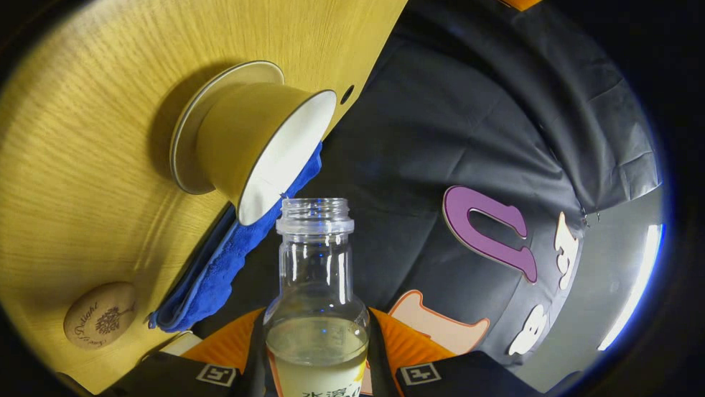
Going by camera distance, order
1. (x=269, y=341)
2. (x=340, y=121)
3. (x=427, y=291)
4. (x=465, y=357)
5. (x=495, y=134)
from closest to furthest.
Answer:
(x=465, y=357)
(x=269, y=341)
(x=427, y=291)
(x=340, y=121)
(x=495, y=134)

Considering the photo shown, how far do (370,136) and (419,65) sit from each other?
0.913 feet

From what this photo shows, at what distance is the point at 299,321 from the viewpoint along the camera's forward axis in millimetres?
95

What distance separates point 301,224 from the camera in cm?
10.1

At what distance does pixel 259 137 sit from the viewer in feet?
0.208

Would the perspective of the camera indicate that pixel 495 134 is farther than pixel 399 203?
Yes

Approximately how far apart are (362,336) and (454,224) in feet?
1.394

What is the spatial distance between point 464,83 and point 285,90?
60.8 centimetres

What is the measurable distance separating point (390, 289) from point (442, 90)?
553mm

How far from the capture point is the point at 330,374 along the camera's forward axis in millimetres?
88

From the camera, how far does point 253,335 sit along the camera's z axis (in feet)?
0.294

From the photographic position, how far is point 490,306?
0.471 meters

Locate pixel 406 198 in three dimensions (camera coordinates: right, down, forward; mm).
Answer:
(125, -2, 517)

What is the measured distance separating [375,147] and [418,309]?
42.9cm

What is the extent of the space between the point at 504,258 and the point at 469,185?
275 millimetres

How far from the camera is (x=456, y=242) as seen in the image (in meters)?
0.506

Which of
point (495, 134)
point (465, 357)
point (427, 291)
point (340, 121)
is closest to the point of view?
point (465, 357)

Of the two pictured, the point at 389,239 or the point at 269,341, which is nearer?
the point at 269,341

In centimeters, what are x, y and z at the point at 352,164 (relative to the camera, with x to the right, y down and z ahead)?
(0.0, -9.0, 53.0)

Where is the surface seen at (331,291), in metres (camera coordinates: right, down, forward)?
(-0.009, 0.052, 0.104)

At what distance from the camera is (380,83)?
515 mm

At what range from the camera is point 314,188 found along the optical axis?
52.4 cm

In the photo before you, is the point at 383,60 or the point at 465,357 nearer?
the point at 465,357
